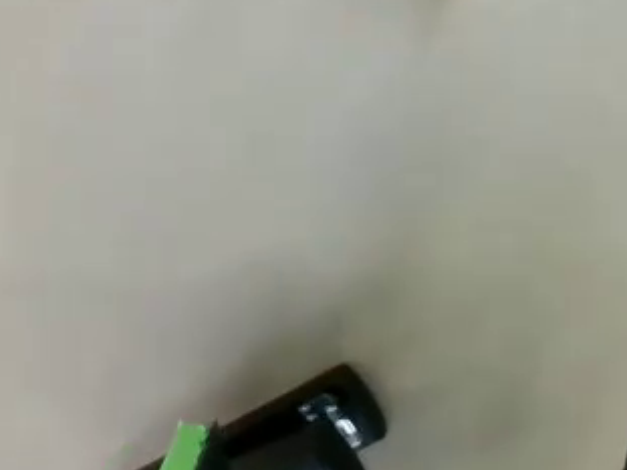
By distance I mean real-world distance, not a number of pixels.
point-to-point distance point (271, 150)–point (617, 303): 140 millimetres
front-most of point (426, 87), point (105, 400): Point (426, 87)
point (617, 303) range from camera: 256 millimetres
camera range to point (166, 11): 249 millimetres
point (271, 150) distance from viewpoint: 256 millimetres
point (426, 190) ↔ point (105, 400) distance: 152 millimetres
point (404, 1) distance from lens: 240 millimetres
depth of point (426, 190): 254 millimetres
